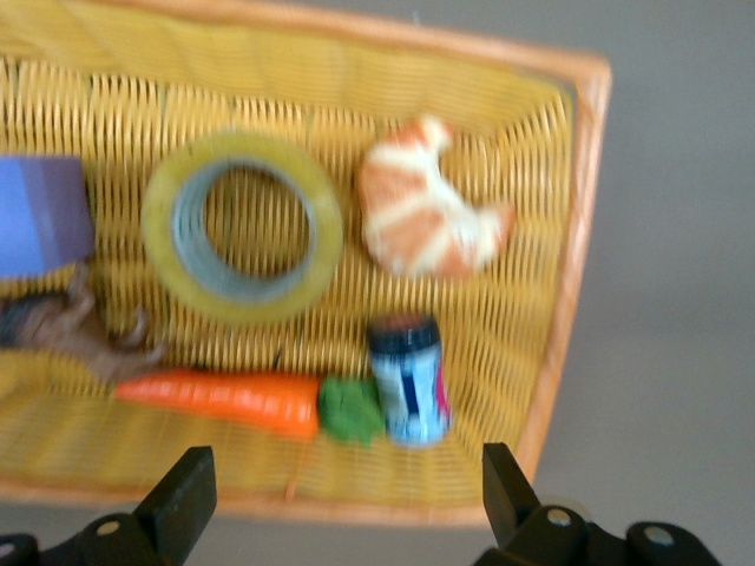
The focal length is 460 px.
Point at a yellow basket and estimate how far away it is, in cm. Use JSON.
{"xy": [111, 83], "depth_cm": 27.3}
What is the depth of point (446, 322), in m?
0.326
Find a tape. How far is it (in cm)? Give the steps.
Position in the image: (208, 285)
Edge pixels: (142, 227), (341, 227)
Apparent span = 341 - 142 = 199 px
Real span ~ 11.0 cm
Distance from the camera = focal length * real span / apparent span = 460 * 11.0 / 199 = 25.4 cm
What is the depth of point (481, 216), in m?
0.274
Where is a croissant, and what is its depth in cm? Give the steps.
Position in the image: (420, 230)
Edge pixels: (374, 145), (473, 272)
Apparent span = sqrt((473 - 374)**2 + (272 - 145)**2) = 161 px
Real span ~ 9.5 cm
Distance from the camera = focal length * real span / apparent span = 460 * 9.5 / 161 = 27.1 cm
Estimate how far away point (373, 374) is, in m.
0.298
